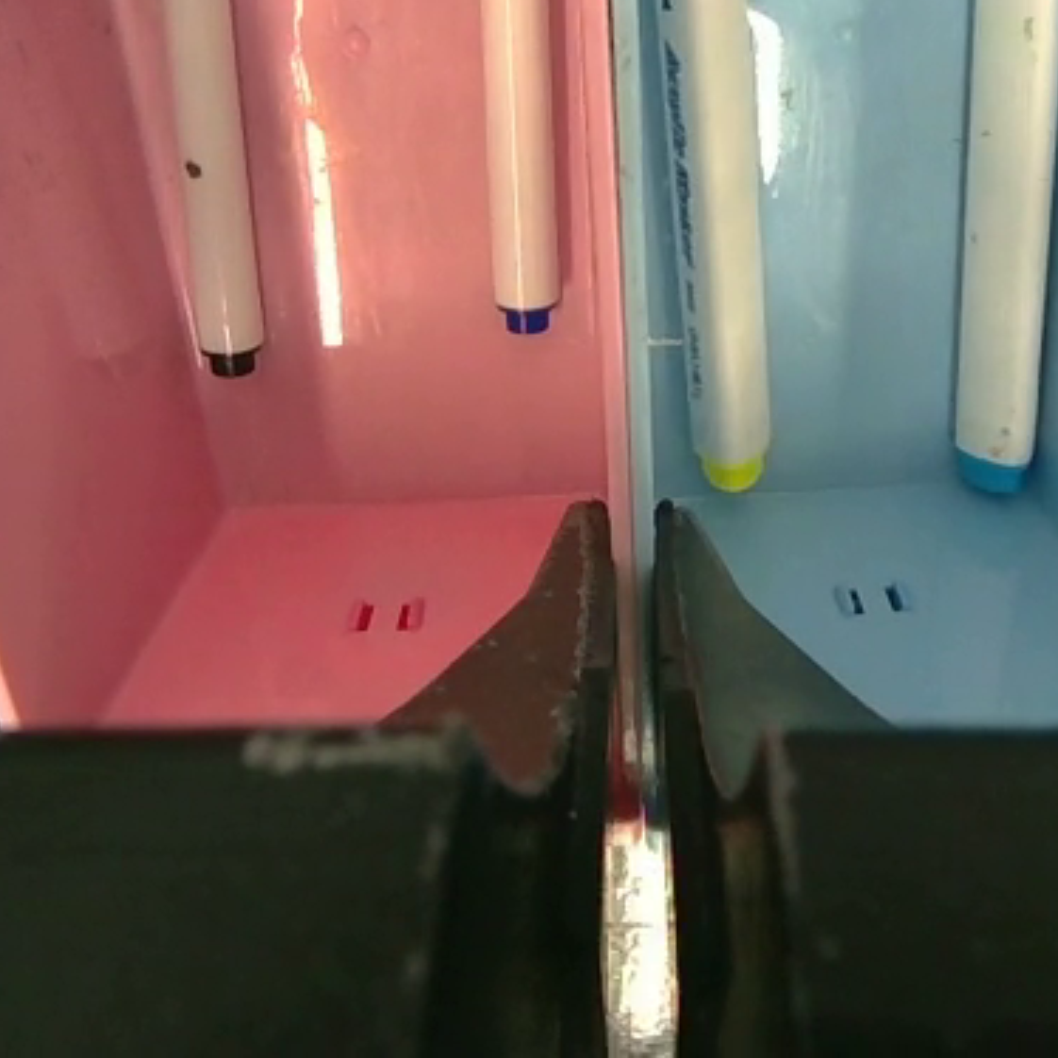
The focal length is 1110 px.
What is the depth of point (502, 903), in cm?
4.7
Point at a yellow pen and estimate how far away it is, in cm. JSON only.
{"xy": [705, 125], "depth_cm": 17.0}
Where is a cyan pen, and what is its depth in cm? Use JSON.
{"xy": [1016, 125], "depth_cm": 17.4}
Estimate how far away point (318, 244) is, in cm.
17.3
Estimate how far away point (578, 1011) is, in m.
0.066
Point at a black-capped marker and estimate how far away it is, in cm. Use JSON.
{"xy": [205, 72], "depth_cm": 15.3}
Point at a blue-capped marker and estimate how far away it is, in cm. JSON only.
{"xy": [516, 41], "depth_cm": 16.1}
